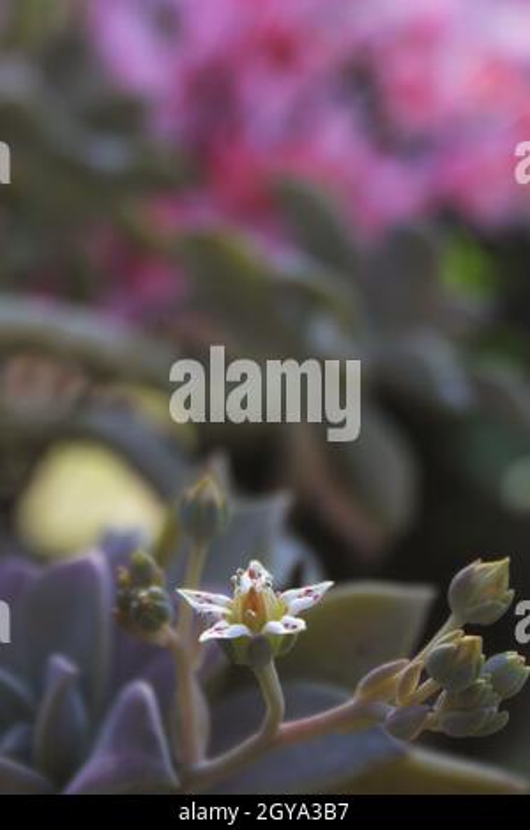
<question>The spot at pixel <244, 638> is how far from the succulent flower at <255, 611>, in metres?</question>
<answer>Close to 0.003 metres.</answer>
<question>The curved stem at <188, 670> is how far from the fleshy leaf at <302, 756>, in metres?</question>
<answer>Close to 0.022 metres.</answer>
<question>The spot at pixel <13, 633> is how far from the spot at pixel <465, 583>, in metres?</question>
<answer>Close to 0.077 metres.</answer>
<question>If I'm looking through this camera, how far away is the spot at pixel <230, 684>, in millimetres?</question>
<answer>I'd say 305 millimetres.</answer>
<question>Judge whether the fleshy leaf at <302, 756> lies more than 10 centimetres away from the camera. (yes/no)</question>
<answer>yes</answer>
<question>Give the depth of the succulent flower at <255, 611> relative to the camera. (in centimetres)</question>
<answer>Roughly 24.5 centimetres from the viewpoint.</answer>
